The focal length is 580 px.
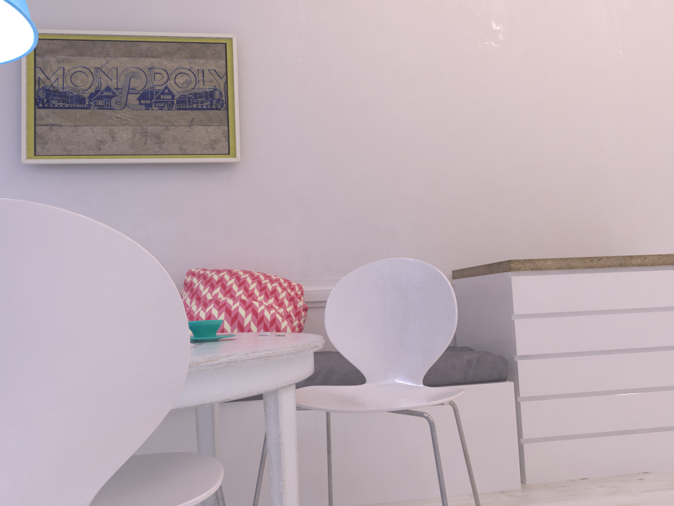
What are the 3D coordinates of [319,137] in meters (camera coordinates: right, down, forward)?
(-0.09, -0.58, 2.91)

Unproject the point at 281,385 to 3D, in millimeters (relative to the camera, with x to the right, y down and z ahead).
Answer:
(-104, 246, 1087)

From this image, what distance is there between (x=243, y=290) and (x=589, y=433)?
1483 millimetres

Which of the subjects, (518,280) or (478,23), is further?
(478,23)

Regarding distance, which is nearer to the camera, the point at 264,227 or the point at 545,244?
the point at 264,227

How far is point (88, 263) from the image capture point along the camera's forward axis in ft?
2.34

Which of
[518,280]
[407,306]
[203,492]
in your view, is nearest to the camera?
[203,492]

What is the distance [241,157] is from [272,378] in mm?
1939

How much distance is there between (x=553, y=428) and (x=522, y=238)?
110 centimetres

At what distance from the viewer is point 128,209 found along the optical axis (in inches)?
108

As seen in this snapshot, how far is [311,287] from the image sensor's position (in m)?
2.82

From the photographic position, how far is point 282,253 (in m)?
2.83

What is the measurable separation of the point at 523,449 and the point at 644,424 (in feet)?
1.67

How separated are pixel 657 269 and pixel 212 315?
1.80 m

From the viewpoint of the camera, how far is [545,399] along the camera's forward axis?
2.24 metres

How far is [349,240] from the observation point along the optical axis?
2.88 meters

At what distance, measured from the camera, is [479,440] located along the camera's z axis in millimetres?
2123

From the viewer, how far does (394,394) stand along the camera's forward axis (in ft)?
5.75

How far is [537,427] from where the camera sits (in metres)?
2.21

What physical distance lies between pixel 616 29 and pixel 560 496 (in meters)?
2.51

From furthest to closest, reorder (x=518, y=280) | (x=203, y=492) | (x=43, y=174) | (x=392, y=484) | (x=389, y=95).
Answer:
(x=389, y=95)
(x=43, y=174)
(x=518, y=280)
(x=392, y=484)
(x=203, y=492)

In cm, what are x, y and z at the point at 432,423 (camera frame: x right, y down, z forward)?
(23, 40, 139)

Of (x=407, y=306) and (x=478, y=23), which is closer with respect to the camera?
(x=407, y=306)
